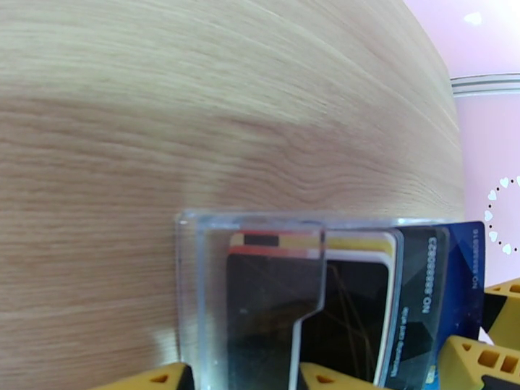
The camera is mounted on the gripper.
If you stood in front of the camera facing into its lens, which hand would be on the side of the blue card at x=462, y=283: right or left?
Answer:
left
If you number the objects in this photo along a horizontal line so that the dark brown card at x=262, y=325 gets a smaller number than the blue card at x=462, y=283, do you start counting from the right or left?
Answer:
left
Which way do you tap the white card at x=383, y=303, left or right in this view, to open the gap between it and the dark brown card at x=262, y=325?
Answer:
right
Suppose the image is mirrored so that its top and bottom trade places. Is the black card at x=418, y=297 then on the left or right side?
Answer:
right
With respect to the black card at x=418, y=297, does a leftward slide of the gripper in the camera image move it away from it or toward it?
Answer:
away from it
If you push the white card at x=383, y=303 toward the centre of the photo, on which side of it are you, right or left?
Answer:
right
